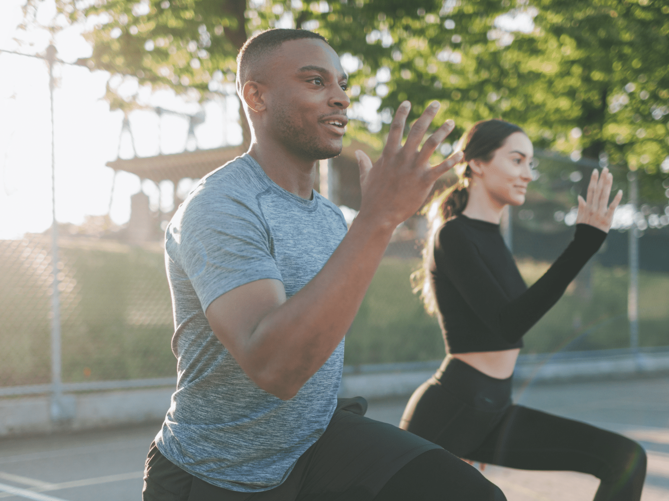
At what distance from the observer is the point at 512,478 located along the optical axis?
18.7 ft

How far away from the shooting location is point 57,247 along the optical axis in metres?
7.44

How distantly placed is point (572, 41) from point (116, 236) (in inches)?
296

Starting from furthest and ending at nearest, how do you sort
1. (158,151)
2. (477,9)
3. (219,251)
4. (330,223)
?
1. (477,9)
2. (158,151)
3. (330,223)
4. (219,251)

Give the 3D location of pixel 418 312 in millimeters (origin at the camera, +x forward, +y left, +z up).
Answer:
(10941, -1269, -945)

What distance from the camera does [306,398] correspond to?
175 cm

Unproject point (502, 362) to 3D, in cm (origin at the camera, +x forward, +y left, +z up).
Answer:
(307, -72, -48)

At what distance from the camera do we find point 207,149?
815 cm

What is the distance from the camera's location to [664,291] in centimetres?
1359

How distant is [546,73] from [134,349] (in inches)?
449

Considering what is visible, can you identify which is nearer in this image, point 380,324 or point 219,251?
point 219,251

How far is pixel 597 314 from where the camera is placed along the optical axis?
1282 centimetres

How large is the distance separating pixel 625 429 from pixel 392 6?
231 inches

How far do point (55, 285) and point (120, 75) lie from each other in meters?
2.27

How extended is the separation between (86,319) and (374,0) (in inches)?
209

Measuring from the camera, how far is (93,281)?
8.40m

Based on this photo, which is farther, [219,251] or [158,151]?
[158,151]

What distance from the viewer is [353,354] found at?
32.7 feet

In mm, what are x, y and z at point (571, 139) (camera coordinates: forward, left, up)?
(18514, -6097, 2845)

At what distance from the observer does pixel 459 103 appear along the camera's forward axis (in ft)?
38.6

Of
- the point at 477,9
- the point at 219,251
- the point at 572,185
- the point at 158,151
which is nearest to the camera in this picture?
the point at 219,251

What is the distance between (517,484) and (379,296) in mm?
5271

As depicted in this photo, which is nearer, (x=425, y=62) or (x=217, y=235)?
(x=217, y=235)
